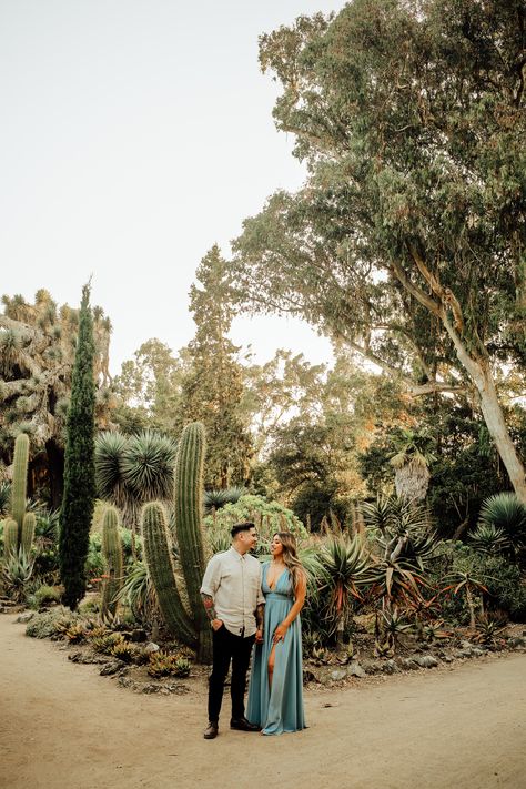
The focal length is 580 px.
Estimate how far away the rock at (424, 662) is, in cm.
780.9
